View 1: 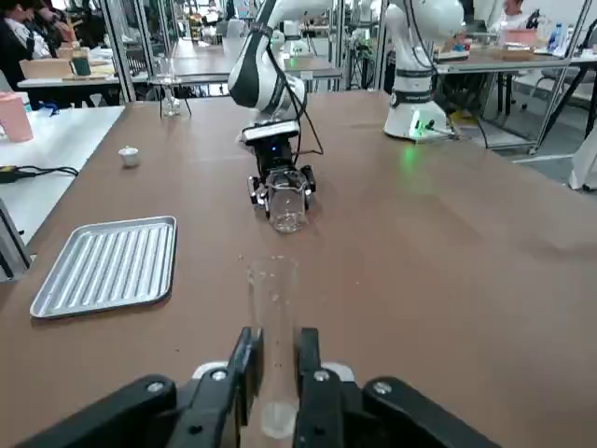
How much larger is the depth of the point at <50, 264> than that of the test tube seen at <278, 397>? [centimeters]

49.0

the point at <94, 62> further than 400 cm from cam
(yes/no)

No

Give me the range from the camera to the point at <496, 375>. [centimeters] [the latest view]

44.5

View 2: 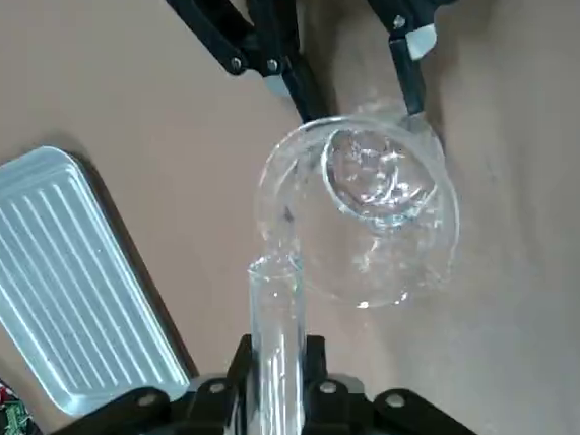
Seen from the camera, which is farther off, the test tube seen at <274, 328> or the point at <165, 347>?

point at <165, 347>

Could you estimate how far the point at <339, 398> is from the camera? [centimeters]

10.1

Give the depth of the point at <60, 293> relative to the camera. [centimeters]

37.0

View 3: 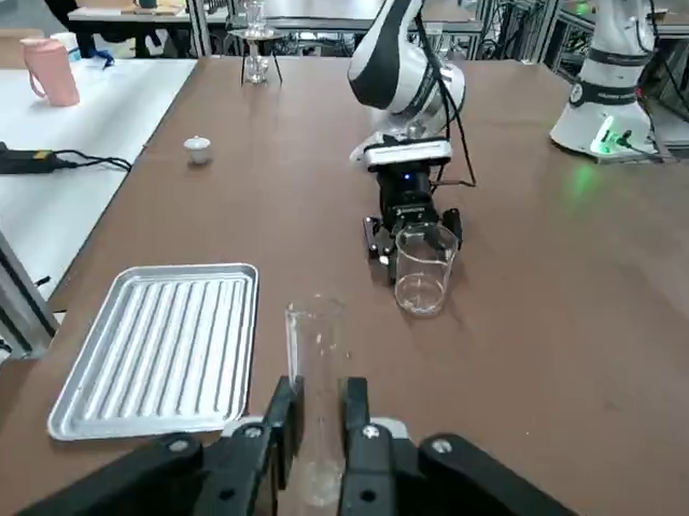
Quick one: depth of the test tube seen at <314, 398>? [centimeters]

13.5

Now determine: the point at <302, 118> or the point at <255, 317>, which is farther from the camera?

point at <302, 118>

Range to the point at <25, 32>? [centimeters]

124.7

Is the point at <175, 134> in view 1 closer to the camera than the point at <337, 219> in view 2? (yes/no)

No

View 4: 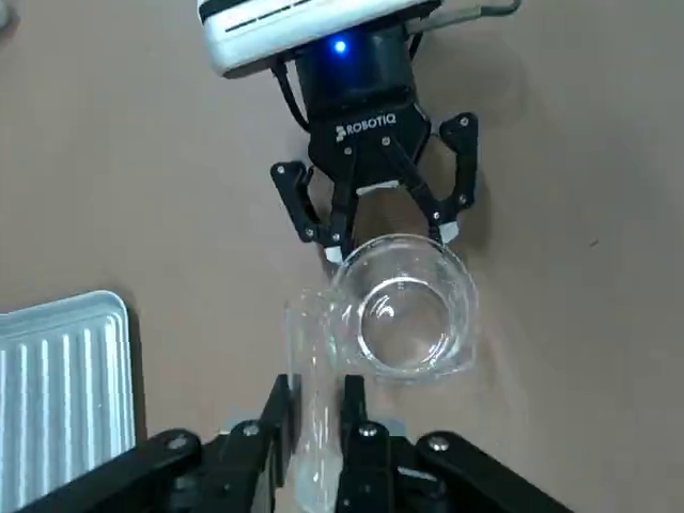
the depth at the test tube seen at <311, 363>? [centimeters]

16.2

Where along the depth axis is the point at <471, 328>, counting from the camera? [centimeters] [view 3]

54.7

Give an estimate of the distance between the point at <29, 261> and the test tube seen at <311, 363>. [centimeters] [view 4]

34.7

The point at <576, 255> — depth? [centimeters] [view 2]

21.5

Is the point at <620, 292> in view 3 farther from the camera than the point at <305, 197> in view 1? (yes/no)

No

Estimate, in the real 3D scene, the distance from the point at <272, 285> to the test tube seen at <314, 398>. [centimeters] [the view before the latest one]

46.8

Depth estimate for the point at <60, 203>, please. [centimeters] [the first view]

82.5

